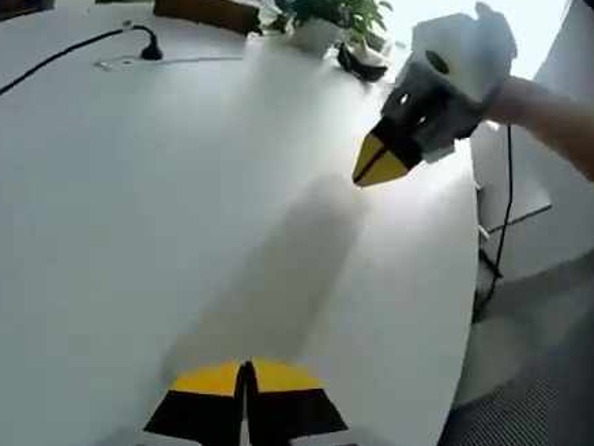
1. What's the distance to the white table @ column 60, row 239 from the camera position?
148 millimetres
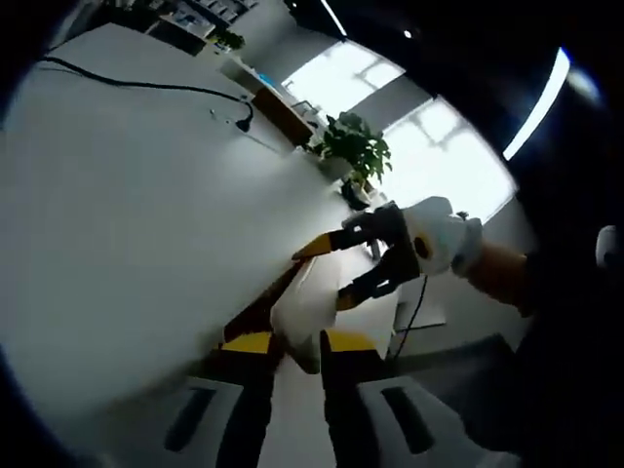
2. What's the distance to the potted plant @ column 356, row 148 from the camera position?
885 millimetres
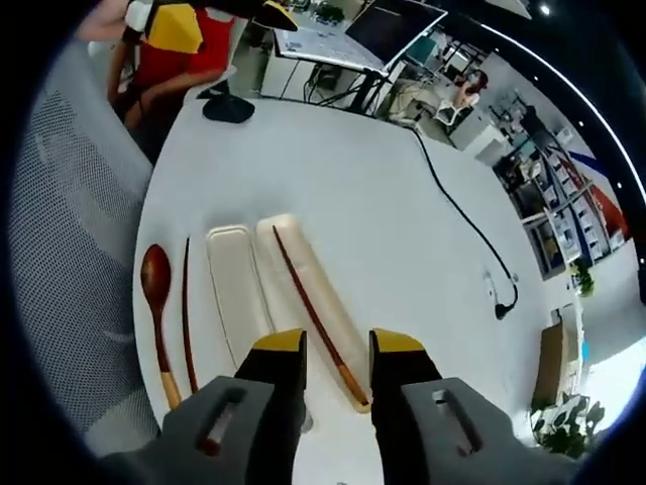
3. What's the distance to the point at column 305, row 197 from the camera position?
290 millimetres
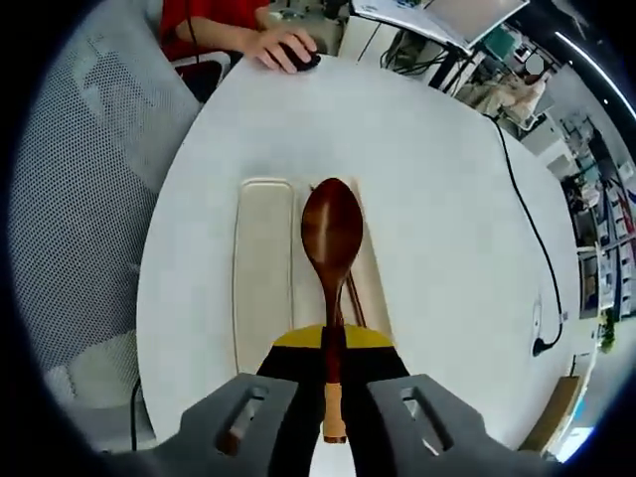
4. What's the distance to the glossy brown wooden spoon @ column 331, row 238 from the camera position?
133 millimetres
